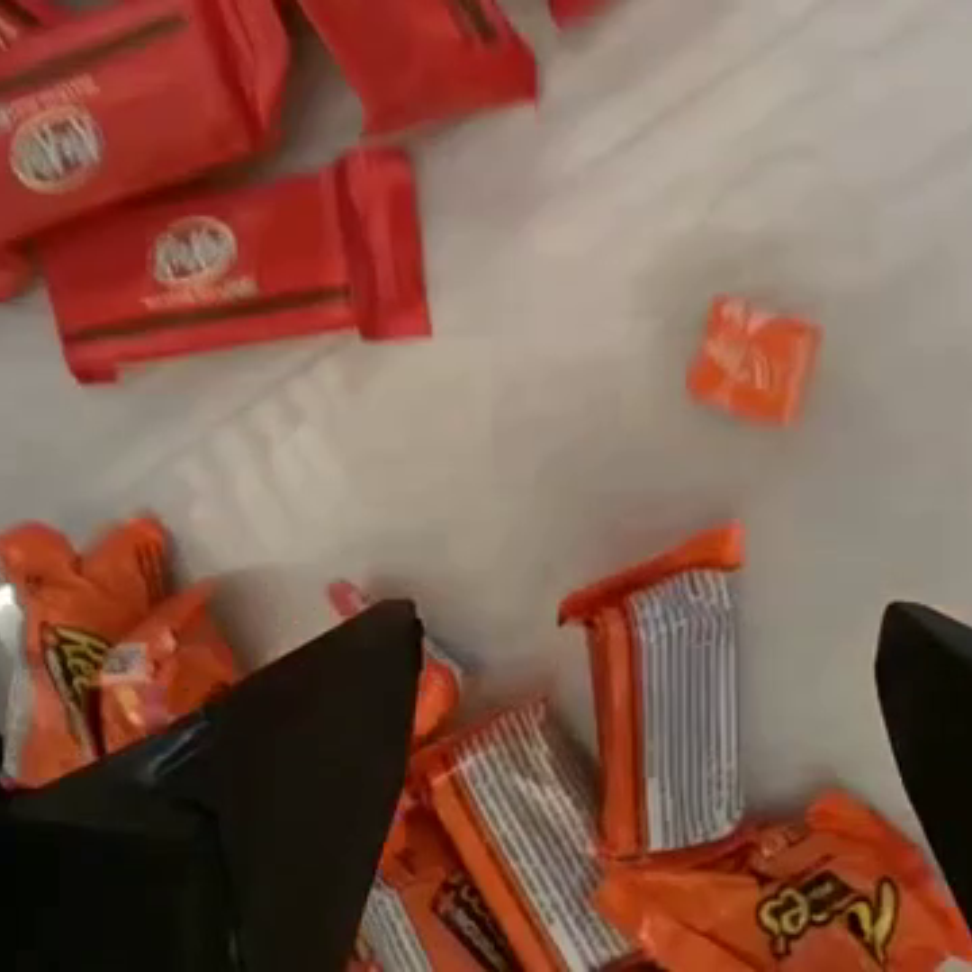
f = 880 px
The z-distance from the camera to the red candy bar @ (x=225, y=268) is 0.184 meters.
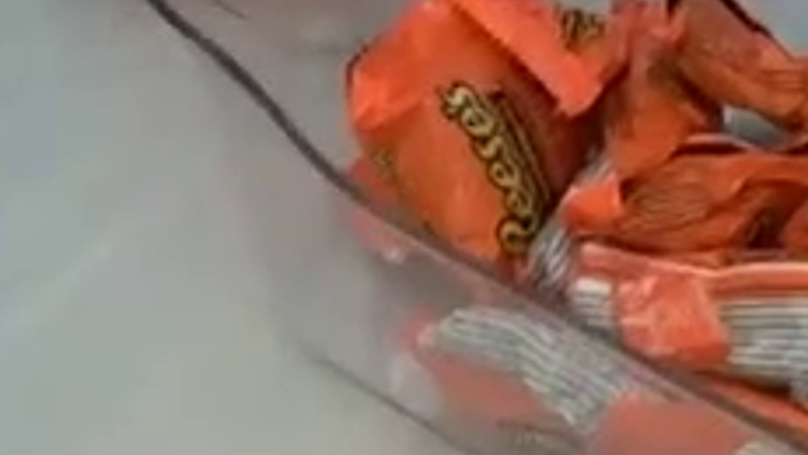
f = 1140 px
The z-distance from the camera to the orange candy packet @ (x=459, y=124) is 0.261 meters.
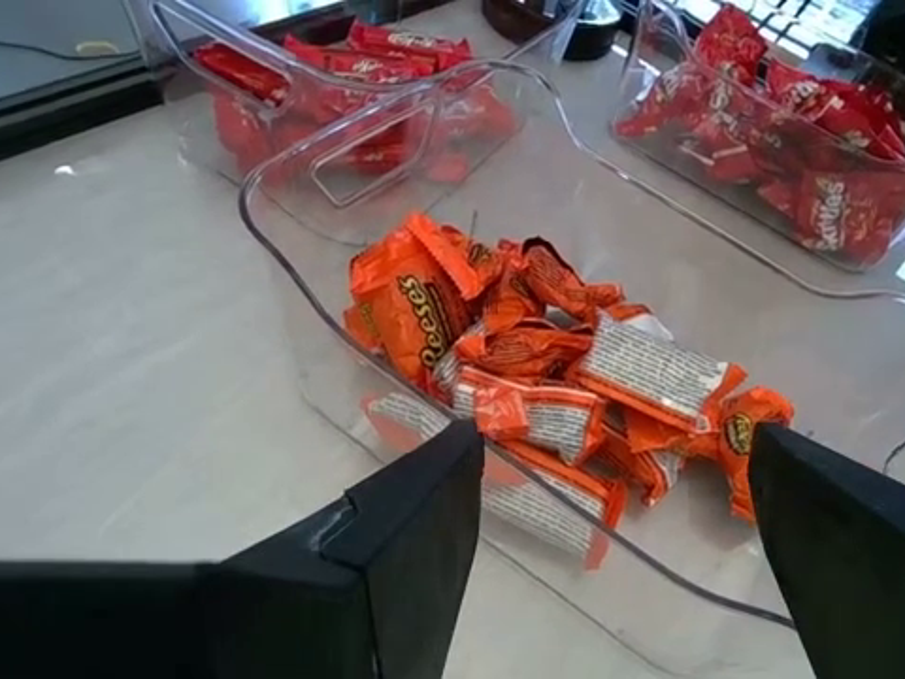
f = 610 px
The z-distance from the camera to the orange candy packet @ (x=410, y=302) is 0.273 meters.
